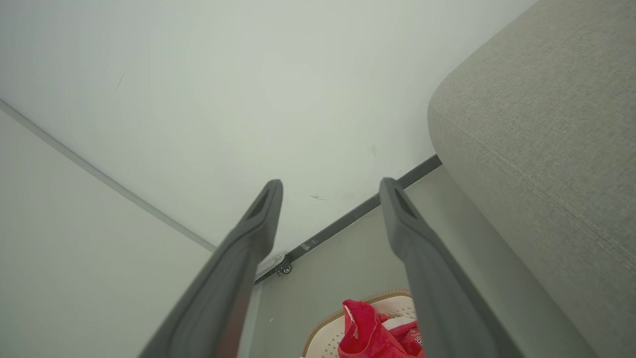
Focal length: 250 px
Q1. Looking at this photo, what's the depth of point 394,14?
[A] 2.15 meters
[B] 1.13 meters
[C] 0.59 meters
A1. [C]

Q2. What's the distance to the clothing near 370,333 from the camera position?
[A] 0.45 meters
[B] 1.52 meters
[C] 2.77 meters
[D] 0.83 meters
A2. [A]

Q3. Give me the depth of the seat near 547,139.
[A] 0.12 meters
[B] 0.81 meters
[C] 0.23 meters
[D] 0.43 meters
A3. [C]

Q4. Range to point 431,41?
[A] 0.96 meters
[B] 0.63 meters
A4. [B]

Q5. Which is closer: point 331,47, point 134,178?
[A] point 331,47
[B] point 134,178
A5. [A]

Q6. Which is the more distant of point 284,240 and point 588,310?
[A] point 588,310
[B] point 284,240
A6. [B]

